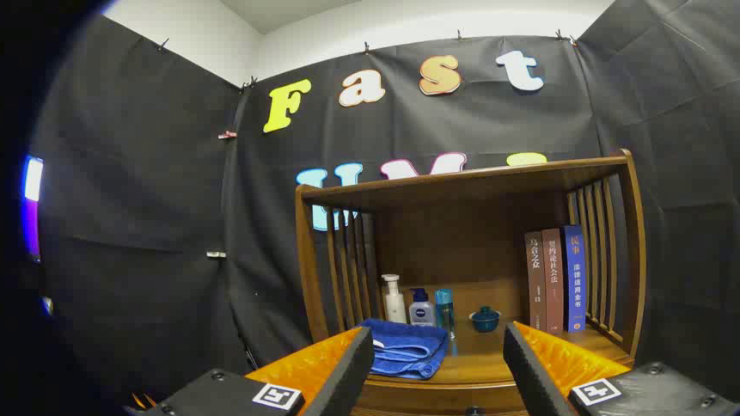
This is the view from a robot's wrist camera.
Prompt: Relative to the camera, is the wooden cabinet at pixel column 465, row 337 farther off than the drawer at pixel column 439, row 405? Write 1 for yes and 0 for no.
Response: 1

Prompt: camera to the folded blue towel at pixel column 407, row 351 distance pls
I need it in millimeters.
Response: Maybe 440mm.

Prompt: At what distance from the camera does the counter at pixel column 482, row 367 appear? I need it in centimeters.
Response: Roughly 40.1cm.

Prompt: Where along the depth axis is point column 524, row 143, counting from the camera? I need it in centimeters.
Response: Looks like 105.1cm.

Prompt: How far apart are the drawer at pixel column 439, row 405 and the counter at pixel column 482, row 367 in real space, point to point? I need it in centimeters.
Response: 11.9cm

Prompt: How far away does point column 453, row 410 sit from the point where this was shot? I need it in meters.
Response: Looks like 0.331m.

